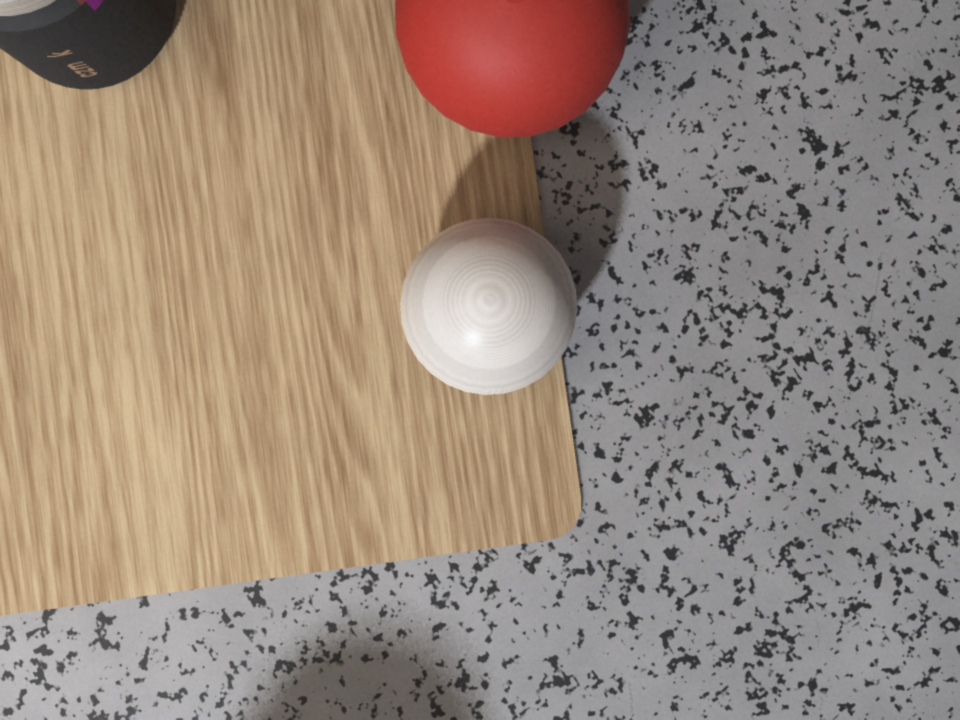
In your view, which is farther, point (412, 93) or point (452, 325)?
point (412, 93)

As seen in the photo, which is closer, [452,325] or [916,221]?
[452,325]

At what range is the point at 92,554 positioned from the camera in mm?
447

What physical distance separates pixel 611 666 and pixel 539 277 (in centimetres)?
14.2

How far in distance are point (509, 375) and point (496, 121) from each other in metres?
0.079

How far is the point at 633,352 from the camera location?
1.476 feet

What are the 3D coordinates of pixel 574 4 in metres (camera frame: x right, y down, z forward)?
(0.028, -0.105, 0.385)

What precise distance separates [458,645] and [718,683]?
0.295 feet

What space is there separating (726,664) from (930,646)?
70 mm

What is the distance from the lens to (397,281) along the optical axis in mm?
449

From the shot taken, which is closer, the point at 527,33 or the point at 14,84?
the point at 527,33

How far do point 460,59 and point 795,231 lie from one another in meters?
0.138

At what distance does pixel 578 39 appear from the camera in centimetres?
38.8

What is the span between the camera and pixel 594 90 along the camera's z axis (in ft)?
1.331

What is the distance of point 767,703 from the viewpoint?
44.7 cm

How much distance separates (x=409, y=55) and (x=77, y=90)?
12.6cm

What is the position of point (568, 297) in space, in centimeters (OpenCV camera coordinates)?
(2.8, -1.9, 40.7)

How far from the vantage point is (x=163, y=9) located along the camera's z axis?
0.430m

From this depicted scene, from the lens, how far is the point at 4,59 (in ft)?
1.479

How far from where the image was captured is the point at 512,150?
17.70 inches

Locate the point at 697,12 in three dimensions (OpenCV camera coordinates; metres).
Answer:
(0.075, -0.121, 0.453)
